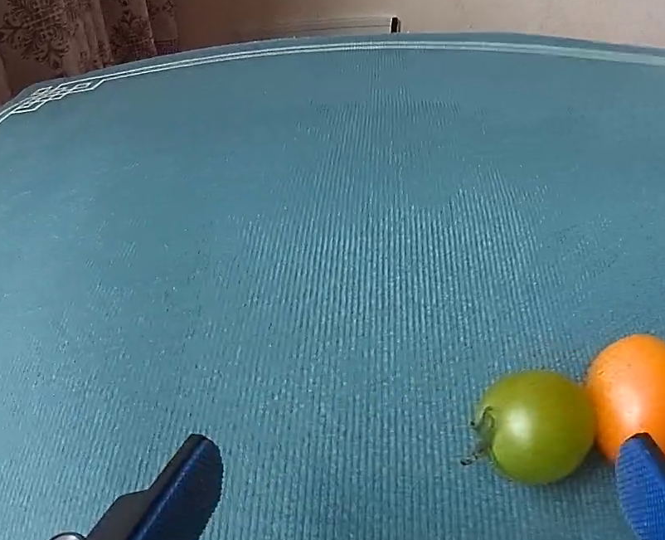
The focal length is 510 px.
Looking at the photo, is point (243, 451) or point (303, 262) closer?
point (243, 451)

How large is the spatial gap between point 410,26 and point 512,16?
288 millimetres

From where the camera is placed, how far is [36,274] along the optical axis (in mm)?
219

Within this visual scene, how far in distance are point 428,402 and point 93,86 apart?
391mm

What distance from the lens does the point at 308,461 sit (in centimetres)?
15.1

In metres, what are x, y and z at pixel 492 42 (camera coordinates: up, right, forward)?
(0.197, 0.130, 0.392)

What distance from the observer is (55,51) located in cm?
57.7

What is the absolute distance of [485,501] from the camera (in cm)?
13.5

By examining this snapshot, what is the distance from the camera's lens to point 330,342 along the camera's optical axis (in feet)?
0.60

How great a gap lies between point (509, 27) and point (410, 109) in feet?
3.92

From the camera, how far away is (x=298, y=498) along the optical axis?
142mm

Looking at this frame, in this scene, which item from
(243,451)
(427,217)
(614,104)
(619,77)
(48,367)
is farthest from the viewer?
(619,77)

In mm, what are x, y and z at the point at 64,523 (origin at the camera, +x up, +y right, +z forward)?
(-80, -92, 137)

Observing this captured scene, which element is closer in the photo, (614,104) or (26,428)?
(26,428)

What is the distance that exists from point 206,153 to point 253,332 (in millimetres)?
135

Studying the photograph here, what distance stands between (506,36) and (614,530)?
41.0cm

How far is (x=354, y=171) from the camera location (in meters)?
0.26

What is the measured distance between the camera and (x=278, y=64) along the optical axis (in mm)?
372

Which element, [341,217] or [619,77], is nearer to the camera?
[341,217]

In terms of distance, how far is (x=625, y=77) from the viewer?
34.1 cm

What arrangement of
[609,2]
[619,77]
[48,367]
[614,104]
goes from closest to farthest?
1. [48,367]
2. [614,104]
3. [619,77]
4. [609,2]

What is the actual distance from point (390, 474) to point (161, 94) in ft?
1.04

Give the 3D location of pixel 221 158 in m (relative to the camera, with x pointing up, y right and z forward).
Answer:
(0.062, -0.062, 0.274)
